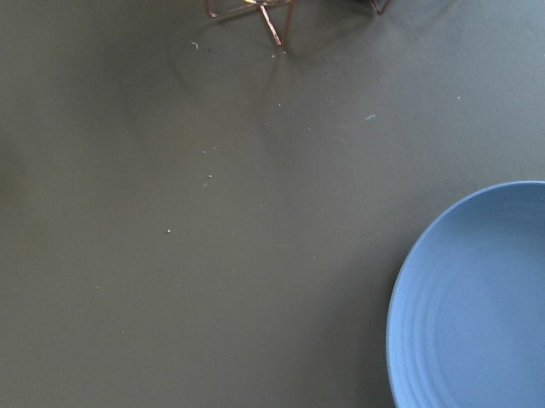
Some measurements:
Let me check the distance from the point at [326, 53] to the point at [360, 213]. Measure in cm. Somewhere around 13.0 cm.
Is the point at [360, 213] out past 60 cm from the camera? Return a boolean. false
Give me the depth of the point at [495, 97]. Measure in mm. About 320 mm.
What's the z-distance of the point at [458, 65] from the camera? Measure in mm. 322 mm from the camera.
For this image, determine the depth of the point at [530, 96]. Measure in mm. The camera is 323 mm from the point at [530, 96].
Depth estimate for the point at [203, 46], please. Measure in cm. It's about 30.4 cm away.
